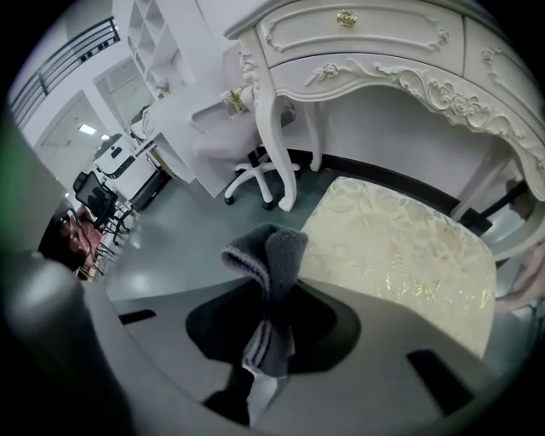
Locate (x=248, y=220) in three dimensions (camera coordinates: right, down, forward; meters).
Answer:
(-0.166, 0.030, 0.781)

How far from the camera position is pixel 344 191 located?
16.7cm

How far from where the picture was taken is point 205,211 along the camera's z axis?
3.089ft

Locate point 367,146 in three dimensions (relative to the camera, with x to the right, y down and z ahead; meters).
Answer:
(0.502, -0.373, 0.561)

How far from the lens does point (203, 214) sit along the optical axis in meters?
0.93

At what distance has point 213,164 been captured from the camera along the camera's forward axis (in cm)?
84.5

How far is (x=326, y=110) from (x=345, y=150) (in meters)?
0.26

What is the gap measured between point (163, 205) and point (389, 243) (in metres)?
1.89

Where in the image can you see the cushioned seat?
(400, 255)

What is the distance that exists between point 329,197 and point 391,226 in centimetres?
8.8

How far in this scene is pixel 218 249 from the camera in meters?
0.73

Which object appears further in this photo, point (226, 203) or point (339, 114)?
point (226, 203)

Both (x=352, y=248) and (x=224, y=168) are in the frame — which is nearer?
(x=352, y=248)

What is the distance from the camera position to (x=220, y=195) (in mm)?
988

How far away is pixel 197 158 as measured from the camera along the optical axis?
73.5 cm

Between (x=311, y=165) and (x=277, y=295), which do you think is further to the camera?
(x=311, y=165)

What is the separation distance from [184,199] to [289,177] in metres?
1.17

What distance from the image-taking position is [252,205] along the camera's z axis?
831 mm
